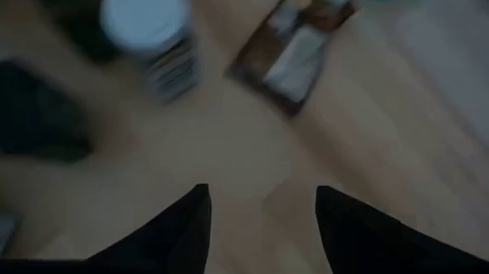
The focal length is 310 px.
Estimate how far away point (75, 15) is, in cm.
19.8
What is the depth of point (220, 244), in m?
0.261
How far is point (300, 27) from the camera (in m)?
0.286
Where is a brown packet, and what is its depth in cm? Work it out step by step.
Location: (277, 63)
Edges: (266, 16), (323, 54)
Size in the image = √((323 − 266)² + (54 − 16)²) = 69 px
True size ≈ 6.6 cm
Distance from the camera = focal length × true size ÷ size in the image = 310 × 6.6 ÷ 69 = 29.7 cm
